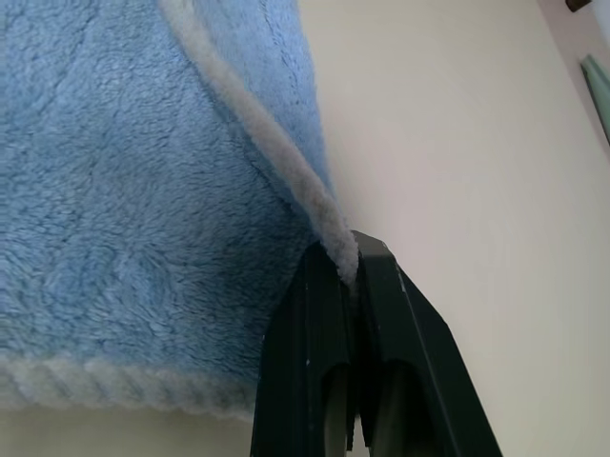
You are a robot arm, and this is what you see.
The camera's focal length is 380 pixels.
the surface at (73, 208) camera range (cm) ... 7.5
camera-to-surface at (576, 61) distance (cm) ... 37.5
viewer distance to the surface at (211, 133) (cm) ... 9.2
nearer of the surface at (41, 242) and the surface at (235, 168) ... surface at (41, 242)
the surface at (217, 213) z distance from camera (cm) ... 8.7
